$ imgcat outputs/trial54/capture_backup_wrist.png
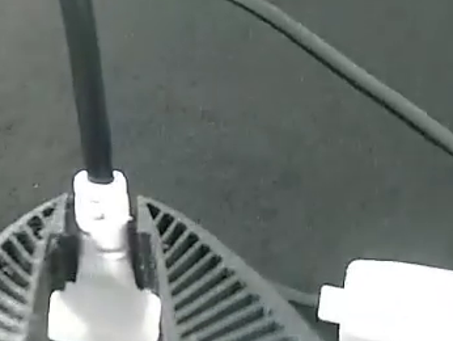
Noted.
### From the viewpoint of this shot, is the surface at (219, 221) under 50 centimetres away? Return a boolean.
true

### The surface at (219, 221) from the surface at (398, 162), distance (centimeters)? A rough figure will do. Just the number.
8

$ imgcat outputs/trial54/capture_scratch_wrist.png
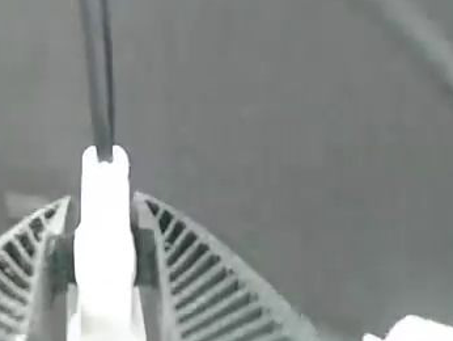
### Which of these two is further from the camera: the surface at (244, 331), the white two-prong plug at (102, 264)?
white two-prong plug at (102, 264)

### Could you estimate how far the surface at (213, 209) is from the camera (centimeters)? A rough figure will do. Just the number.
22

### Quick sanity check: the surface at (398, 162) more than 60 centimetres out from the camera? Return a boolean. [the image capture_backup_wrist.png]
false

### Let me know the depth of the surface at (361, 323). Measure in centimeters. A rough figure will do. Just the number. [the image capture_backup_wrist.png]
20

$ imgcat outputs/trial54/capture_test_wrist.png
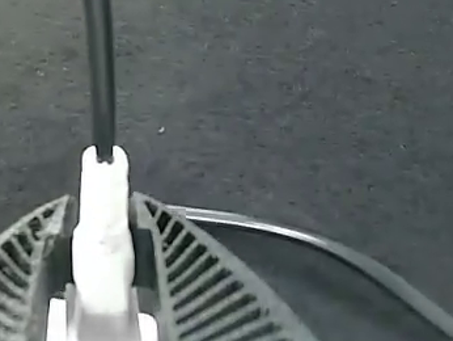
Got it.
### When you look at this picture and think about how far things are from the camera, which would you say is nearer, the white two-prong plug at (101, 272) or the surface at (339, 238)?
white two-prong plug at (101, 272)

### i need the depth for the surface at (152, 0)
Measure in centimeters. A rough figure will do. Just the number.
24

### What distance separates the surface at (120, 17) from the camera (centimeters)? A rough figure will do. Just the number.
23

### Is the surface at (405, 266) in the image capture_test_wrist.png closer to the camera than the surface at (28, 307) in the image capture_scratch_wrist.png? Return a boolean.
false

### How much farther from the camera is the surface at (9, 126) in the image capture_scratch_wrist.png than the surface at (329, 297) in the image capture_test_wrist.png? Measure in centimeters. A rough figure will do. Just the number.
7

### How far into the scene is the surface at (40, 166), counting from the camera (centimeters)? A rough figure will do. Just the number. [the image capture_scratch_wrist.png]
22

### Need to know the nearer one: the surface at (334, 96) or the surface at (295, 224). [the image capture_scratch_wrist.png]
surface at (295, 224)

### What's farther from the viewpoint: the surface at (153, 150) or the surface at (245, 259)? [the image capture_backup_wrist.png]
surface at (153, 150)

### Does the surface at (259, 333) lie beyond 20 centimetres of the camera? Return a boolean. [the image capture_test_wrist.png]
false

